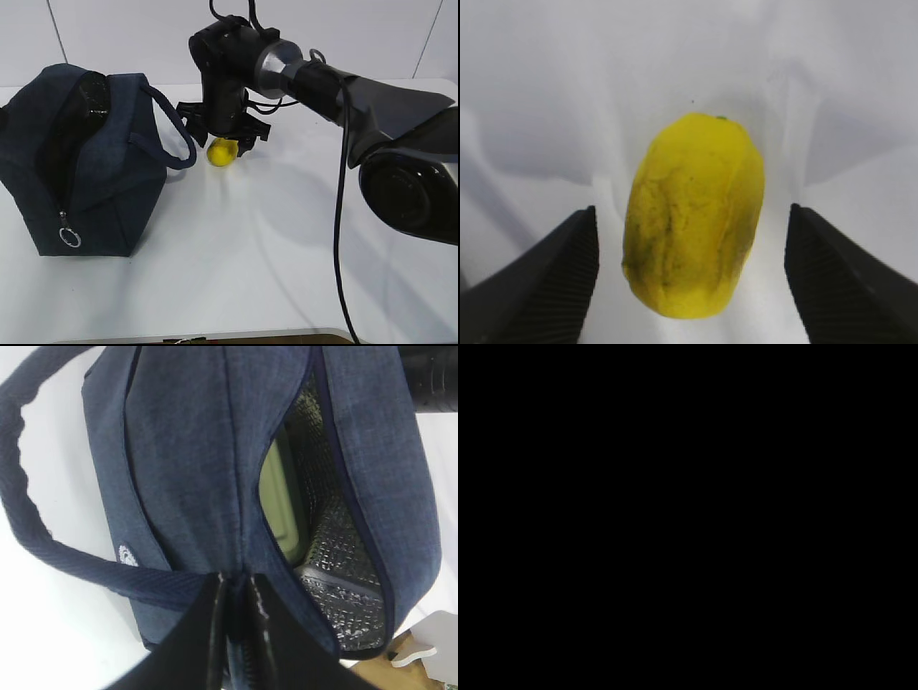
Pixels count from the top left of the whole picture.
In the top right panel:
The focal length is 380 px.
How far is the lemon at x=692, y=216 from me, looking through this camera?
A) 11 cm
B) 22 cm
A
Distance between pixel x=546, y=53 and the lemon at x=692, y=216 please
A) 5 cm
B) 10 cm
B
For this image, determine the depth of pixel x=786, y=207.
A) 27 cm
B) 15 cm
B
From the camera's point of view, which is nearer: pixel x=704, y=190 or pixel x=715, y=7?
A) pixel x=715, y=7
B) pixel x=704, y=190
B
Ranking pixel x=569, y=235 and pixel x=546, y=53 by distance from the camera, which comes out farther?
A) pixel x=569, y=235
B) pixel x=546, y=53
B
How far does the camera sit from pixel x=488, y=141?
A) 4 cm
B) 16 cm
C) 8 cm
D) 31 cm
B
